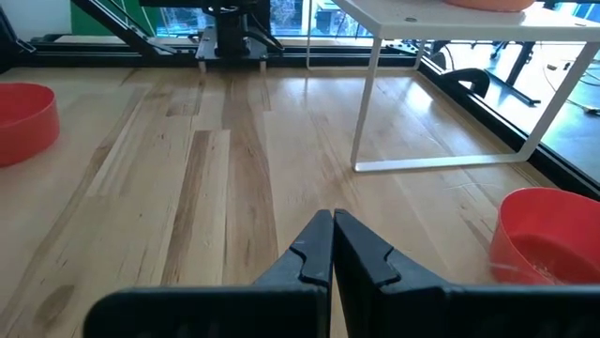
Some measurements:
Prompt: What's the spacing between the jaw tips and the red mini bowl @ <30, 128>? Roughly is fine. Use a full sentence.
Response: The distance from the fingertips to the red mini bowl @ <30, 128> is 36 centimetres.

